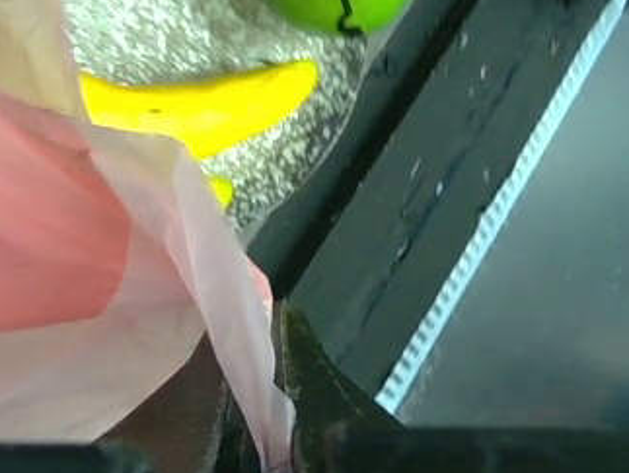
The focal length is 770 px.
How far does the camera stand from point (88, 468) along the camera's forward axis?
3.4 centimetres

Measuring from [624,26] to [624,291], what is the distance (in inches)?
8.90

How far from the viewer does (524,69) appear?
21.76 inches

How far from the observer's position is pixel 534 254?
591 mm

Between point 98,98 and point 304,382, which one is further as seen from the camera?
point 98,98

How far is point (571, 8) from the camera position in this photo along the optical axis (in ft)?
1.885

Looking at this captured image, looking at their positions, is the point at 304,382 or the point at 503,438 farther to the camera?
the point at 304,382

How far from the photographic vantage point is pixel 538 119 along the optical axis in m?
0.571

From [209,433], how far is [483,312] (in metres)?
0.499

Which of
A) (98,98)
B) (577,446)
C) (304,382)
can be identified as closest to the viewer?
(577,446)

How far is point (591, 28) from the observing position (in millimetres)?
595

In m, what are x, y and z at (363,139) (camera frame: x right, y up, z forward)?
(0.030, 0.062, 0.487)

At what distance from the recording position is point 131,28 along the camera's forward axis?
35.8 cm

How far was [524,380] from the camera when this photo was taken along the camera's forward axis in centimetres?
60.6

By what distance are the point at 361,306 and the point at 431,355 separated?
0.258 feet

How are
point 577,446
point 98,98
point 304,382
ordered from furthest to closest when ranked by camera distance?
point 98,98 > point 304,382 > point 577,446

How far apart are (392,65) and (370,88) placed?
2.3cm

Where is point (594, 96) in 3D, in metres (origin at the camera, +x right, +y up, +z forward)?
(0.222, 0.111, 0.613)

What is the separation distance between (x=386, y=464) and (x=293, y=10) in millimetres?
350

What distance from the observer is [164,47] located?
370 mm

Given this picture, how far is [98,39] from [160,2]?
0.037 meters

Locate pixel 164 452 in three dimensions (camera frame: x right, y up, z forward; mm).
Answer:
(-15, -22, 78)
